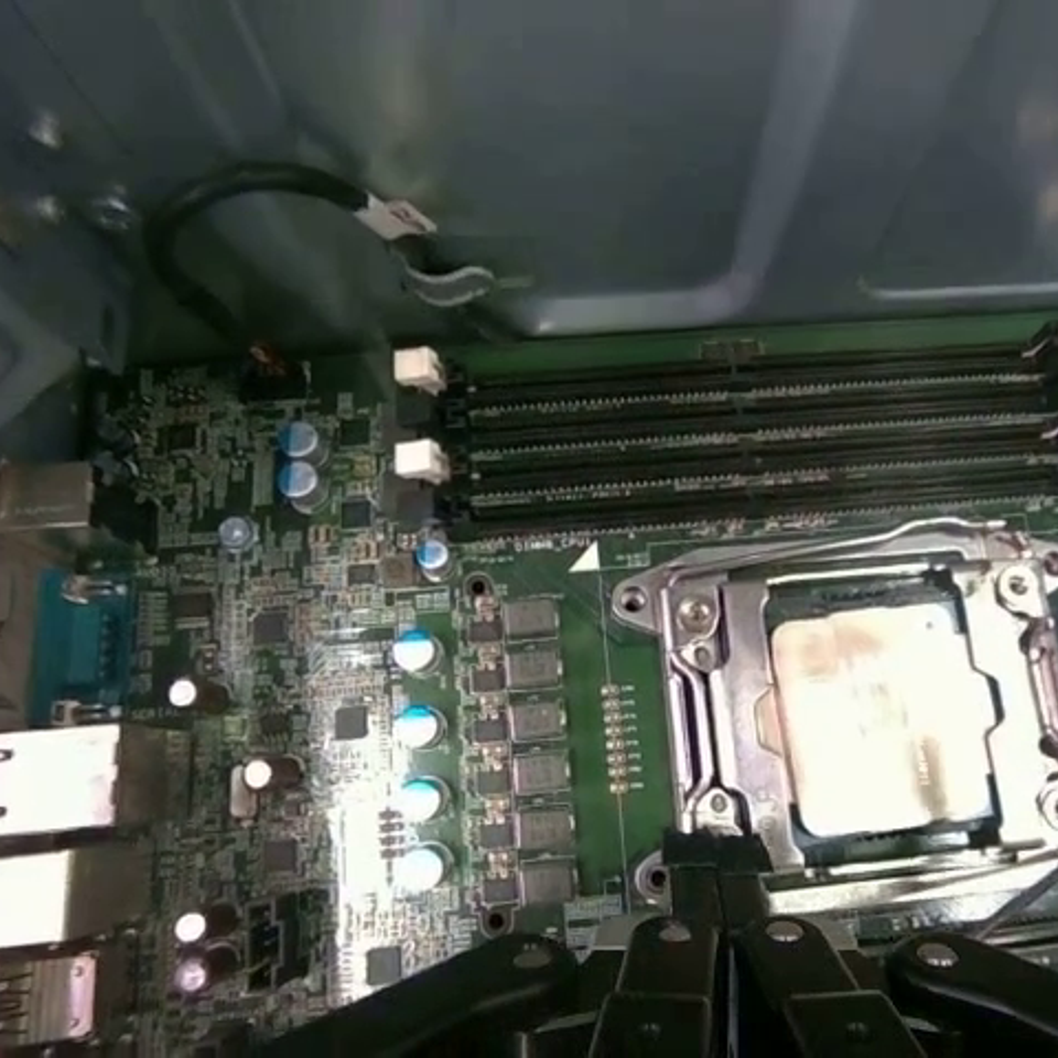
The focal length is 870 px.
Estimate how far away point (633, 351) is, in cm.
20.3
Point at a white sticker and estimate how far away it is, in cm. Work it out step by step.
Pixel: (395, 219)
Edge pixels: (369, 199), (414, 235)
Size in the image = sqrt((414 - 369)**2 + (235 - 199)**2) = 58 px
Real size ~ 1.0 cm
Depth = focal length * real size / size in the image = 870 * 1.0 / 58 = 15.0 cm
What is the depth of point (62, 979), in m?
0.149
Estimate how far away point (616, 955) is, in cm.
11.1
